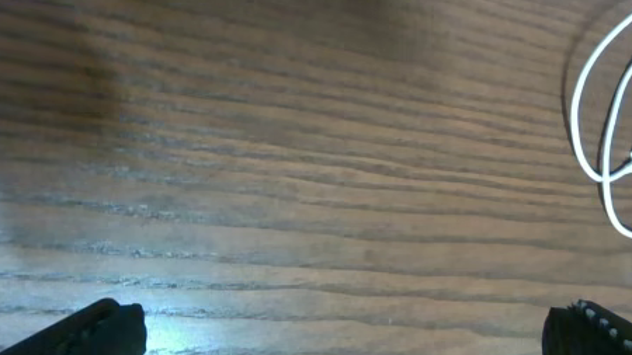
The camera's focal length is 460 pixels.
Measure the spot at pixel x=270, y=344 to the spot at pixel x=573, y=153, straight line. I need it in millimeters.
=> Approx. 169 millimeters
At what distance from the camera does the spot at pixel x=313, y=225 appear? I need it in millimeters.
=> Approx. 168 millimeters
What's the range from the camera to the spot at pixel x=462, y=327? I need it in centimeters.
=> Approx. 20.9 centimeters
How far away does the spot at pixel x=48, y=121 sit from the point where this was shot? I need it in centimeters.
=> Approx. 12.9 centimeters
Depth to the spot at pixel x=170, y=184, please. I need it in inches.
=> Approx. 5.7 inches
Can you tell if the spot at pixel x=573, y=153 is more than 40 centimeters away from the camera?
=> No
